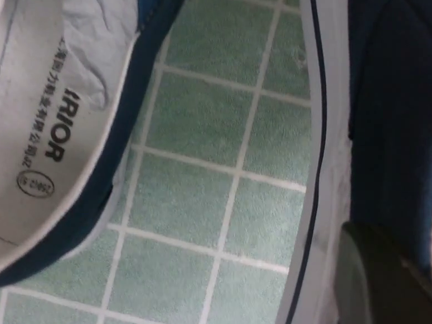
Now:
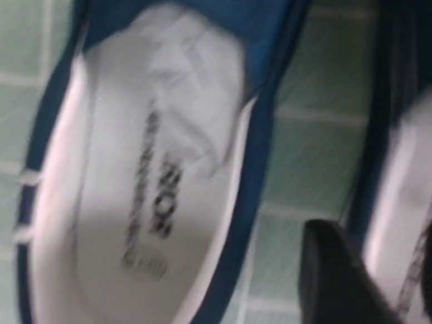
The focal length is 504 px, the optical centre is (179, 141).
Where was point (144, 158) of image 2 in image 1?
[47, 91]
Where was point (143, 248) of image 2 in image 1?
[37, 169]
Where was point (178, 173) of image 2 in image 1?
[74, 107]
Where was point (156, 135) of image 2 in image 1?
[60, 72]
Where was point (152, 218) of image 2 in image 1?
[48, 143]
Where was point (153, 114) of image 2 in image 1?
[60, 52]
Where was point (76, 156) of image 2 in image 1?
out of view
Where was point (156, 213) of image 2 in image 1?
[53, 139]
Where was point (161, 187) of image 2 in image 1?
[59, 117]
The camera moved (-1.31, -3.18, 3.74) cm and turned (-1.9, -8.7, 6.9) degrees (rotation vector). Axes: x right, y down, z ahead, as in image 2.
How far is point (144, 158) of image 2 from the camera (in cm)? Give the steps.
Same point in image 1: (47, 91)
Lens distortion: small
With the camera's turn undone = (47, 91) rotated by (1.9, 8.7, -6.9) degrees = (120, 87)
Parallax in y = 87 - 158 = -71 px
Pixels from centre = 87 - 141 = -54 px
Depth = (focal length × move down - pixels from centre × move ahead) / parallax = (504 × (-3.18) - (-54) × 3.74) / (-71) = (-1602.72 - (-201.96)) / (-71) = -1400.76 / (-71) = 19.7 cm
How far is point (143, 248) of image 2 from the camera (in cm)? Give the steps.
Same point in image 1: (37, 169)
Lens distortion: small
With the camera's turn undone = (37, 169) rotated by (1.9, 8.7, -6.9) degrees = (120, 163)
Parallax in y = 163 - 248 = -85 px
Pixels from centre = 163 - 141 = 22 px
Depth = (focal length × move down - pixels from centre × move ahead) / parallax = (504 × (-3.18) - 22 × 3.74) / (-85) = (-1602.72 - 82.28) / (-85) = -1685 / (-85) = 19.8 cm
